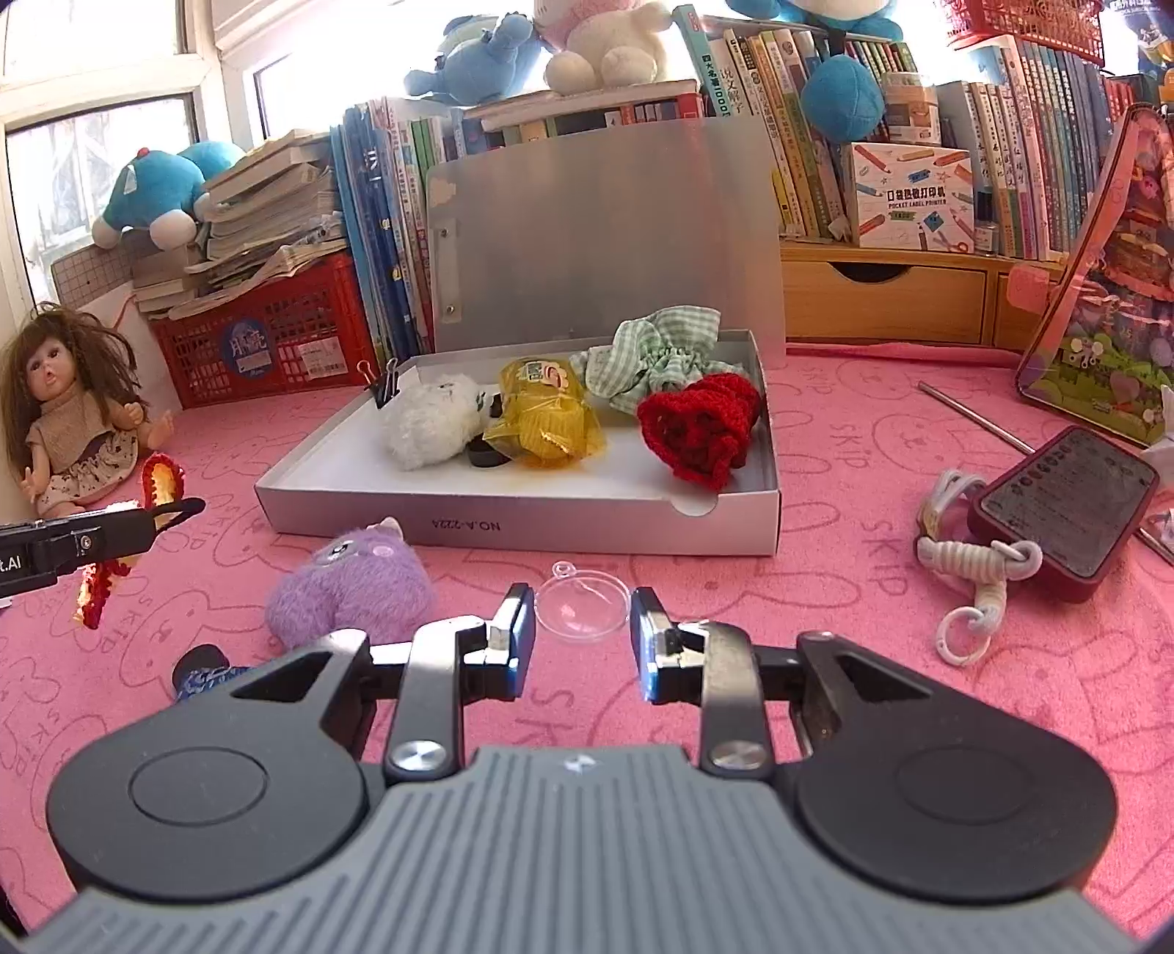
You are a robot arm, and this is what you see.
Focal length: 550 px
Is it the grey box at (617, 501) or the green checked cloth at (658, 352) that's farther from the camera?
the green checked cloth
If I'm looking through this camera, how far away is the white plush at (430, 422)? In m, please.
0.337 meters
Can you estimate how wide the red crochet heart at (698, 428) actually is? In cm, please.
6.0 centimeters
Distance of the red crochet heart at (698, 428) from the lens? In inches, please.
10.7 inches
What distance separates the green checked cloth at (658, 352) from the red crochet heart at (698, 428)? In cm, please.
11.0 centimeters
